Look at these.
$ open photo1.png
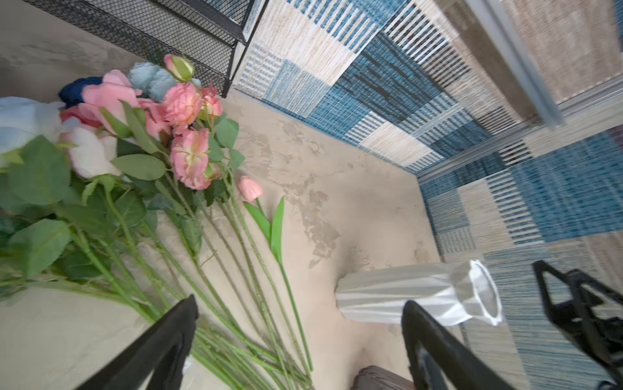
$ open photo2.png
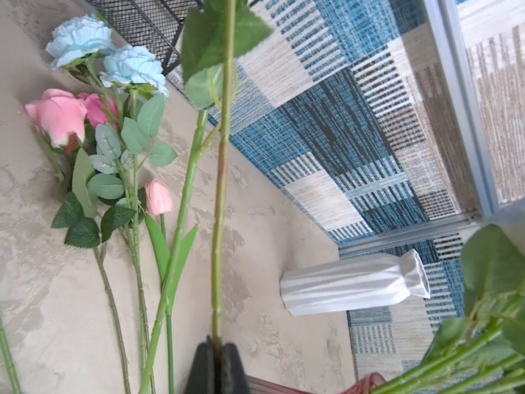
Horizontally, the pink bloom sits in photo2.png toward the left.
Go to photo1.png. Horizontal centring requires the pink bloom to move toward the right.
